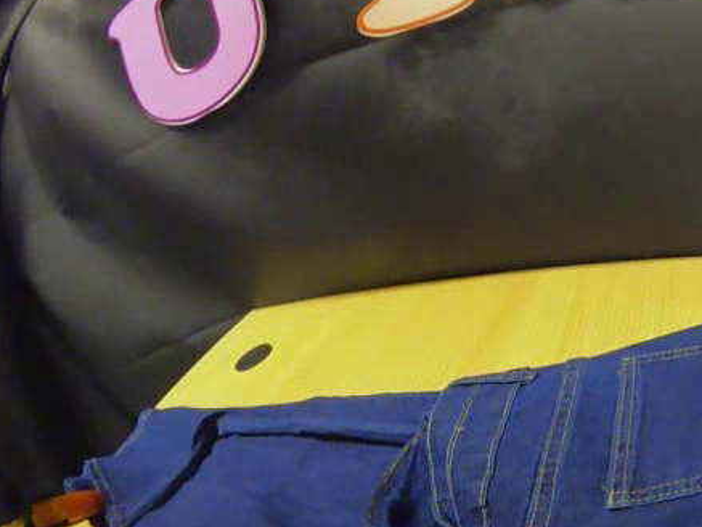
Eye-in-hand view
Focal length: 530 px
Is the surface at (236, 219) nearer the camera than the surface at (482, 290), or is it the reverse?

the surface at (482, 290)

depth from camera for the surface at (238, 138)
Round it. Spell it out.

sixty-two centimetres

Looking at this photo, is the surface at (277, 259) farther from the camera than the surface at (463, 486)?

yes

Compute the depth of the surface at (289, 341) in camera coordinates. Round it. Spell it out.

sixty-five centimetres

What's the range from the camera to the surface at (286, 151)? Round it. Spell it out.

sixty centimetres

